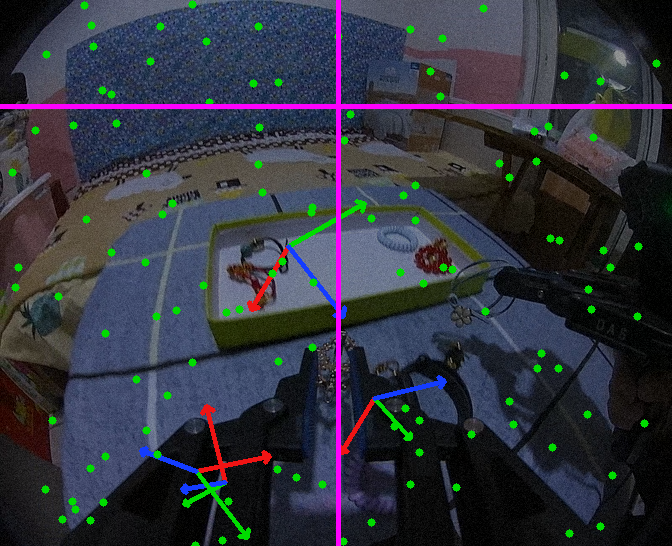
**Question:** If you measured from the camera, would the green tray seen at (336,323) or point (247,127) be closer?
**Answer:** green tray seen at (336,323)

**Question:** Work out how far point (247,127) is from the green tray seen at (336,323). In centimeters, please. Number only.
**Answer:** 132.5

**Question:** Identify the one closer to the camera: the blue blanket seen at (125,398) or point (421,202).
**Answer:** blue blanket seen at (125,398)

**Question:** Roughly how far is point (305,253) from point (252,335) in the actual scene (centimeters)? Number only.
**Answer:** 13.0

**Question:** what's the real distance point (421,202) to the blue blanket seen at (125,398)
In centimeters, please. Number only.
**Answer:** 49.7

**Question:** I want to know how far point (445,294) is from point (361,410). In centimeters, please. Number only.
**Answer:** 19.0

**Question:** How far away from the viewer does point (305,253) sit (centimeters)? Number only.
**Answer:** 28.4

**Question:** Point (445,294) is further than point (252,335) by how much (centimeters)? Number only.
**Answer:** 5.3

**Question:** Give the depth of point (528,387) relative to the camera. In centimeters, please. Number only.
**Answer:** 16.8

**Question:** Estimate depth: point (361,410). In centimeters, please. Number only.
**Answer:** 7.7

